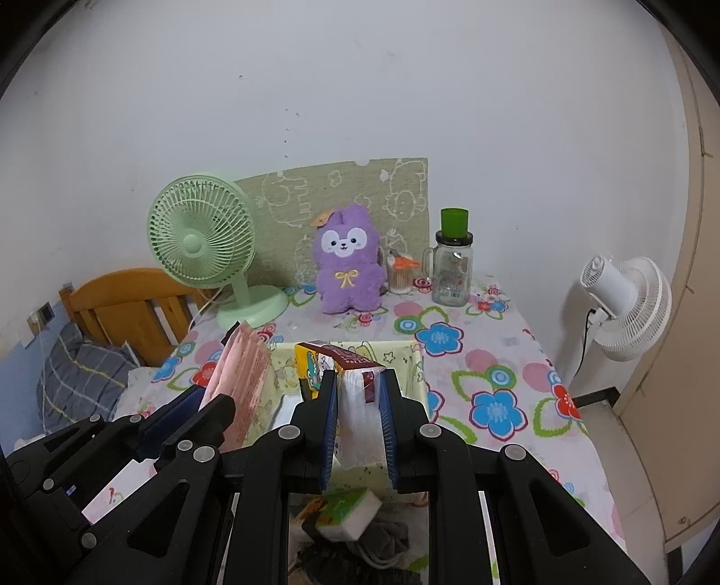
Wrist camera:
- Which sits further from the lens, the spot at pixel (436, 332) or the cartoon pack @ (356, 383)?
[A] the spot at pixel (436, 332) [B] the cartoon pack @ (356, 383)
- A
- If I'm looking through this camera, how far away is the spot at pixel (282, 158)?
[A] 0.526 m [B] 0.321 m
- A
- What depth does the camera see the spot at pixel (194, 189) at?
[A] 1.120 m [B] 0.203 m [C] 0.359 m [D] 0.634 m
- C
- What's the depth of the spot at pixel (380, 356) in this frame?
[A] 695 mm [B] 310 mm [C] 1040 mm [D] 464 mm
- B
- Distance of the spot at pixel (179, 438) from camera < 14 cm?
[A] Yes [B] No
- A
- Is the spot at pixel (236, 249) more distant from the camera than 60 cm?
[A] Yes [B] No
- B
